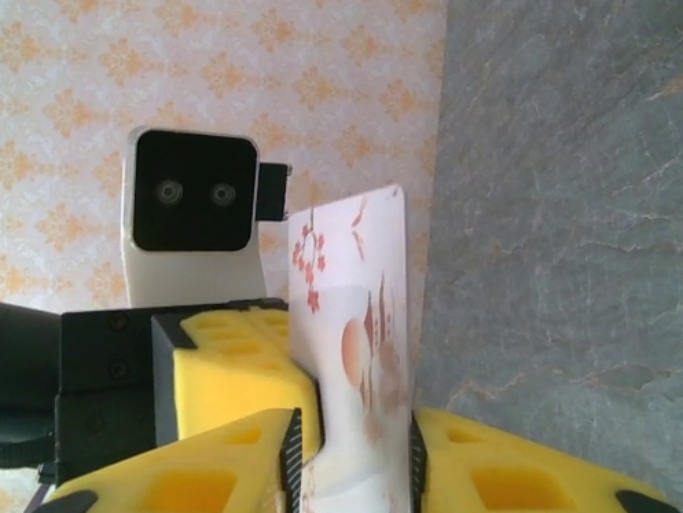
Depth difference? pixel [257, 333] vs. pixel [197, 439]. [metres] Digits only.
0.068
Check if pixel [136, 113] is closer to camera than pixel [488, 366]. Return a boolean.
False
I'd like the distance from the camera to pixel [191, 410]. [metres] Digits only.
0.125
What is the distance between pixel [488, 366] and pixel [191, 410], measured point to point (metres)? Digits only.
0.461
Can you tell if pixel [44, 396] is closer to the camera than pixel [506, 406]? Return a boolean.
True
